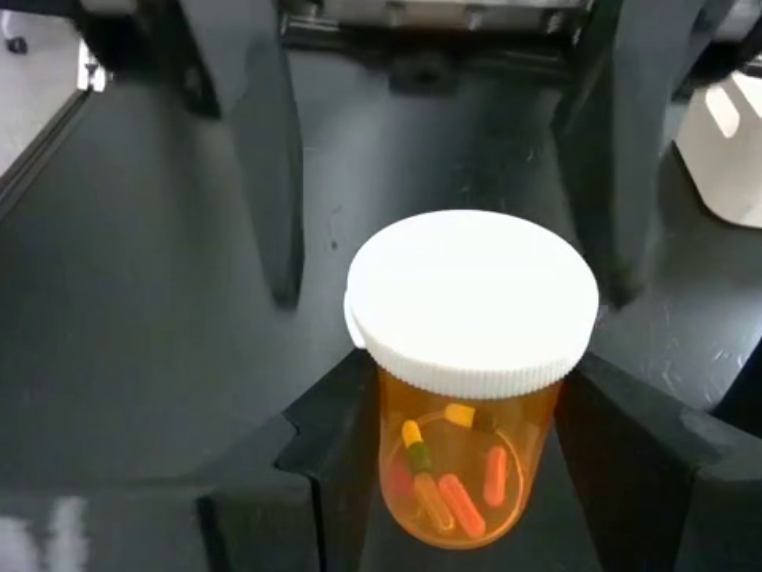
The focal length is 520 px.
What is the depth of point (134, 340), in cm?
26.2
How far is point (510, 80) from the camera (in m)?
0.495
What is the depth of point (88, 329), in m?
0.263
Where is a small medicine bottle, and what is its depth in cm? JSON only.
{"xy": [470, 304], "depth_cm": 8.5}
